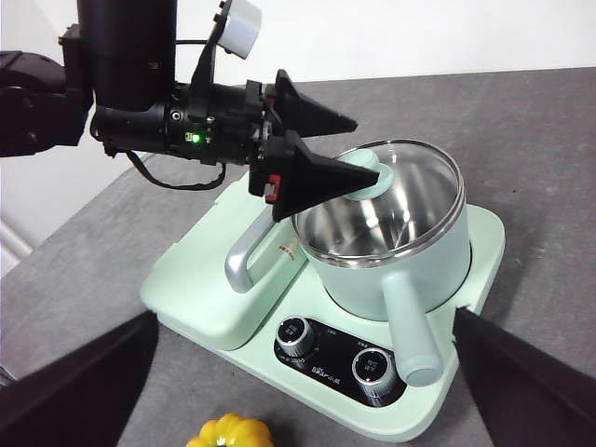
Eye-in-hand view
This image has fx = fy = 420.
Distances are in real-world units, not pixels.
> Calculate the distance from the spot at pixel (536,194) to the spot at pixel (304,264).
28.6 centimeters
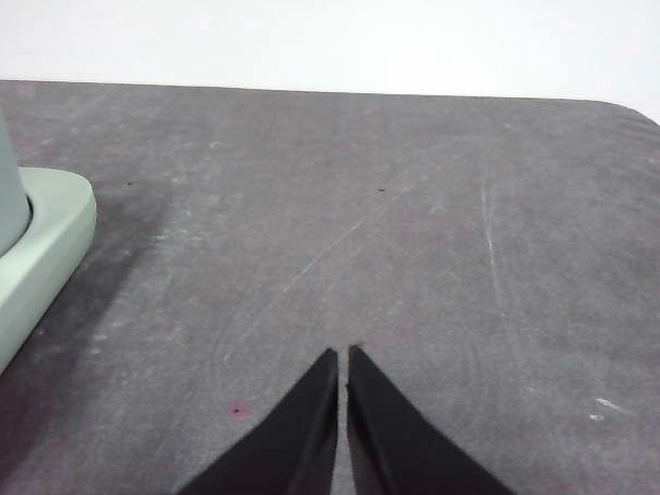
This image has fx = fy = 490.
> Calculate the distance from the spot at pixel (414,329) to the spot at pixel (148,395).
15.2 centimeters
